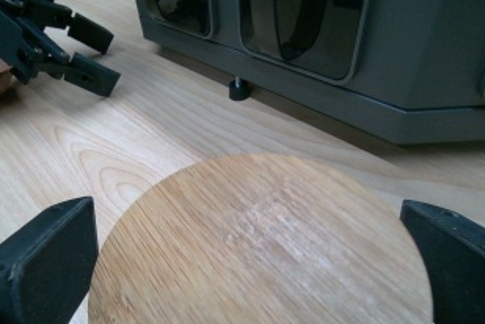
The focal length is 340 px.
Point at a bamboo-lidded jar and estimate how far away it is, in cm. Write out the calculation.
Position in the image: (259, 272)
Endpoints: (98, 265), (423, 265)
Size in pixels = 423 - 98 = 325 px
True size ≈ 6.4 cm
Distance from the camera = focal length · true size / size in pixels = 340 · 6.4 / 325 = 6.7 cm
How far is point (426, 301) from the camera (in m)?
0.057
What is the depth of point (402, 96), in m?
0.166
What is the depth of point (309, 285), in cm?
6.6
